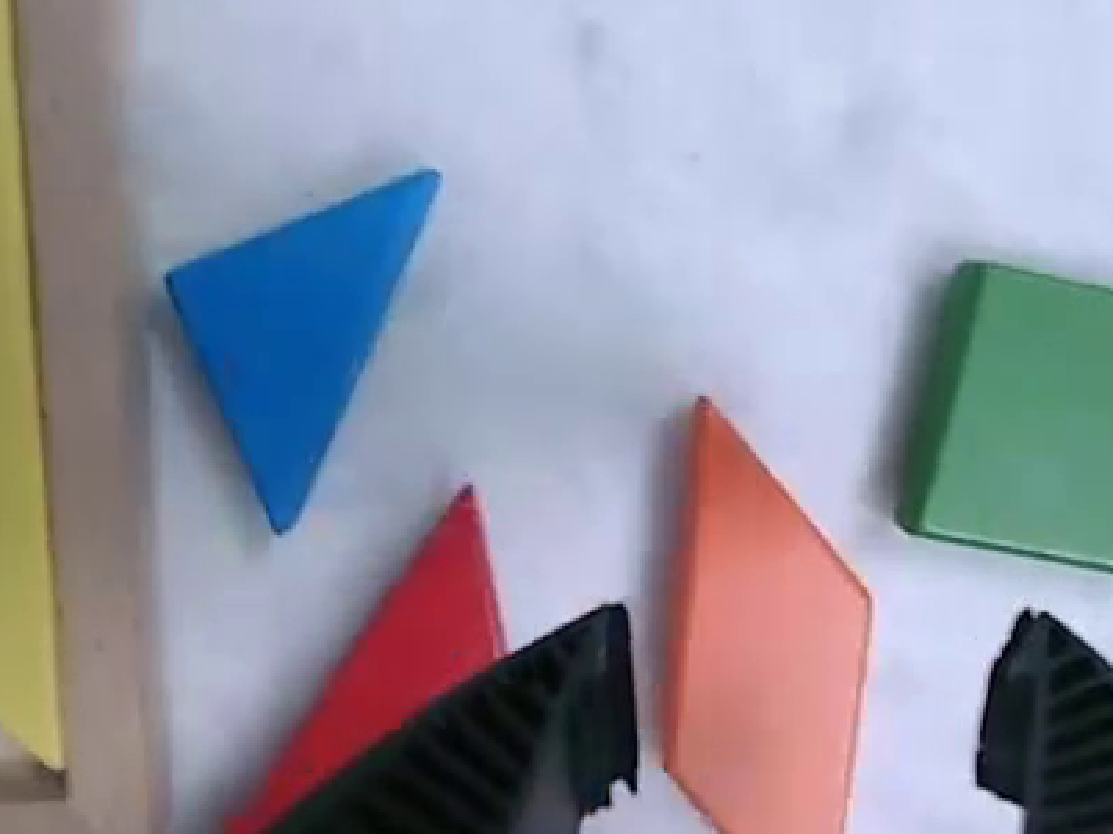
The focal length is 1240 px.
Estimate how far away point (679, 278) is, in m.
0.156
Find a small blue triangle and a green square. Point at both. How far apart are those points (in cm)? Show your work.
Small blue triangle: at (303, 325), depth: about 14.5 cm
Green square: at (1067, 411), depth: about 15.4 cm
Gap in the image plane: about 9.2 cm
Depth gap = 15.4 - 14.5 = 0.9 cm
Total distance = sqrt(gap in the image plane^2 + depth gap^2) = sqrt(9.2^2 + 0.9^2) = 9.2 cm
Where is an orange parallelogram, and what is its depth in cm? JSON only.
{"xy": [768, 660], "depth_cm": 16.2}
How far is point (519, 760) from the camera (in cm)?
10.5
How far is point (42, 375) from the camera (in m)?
0.146
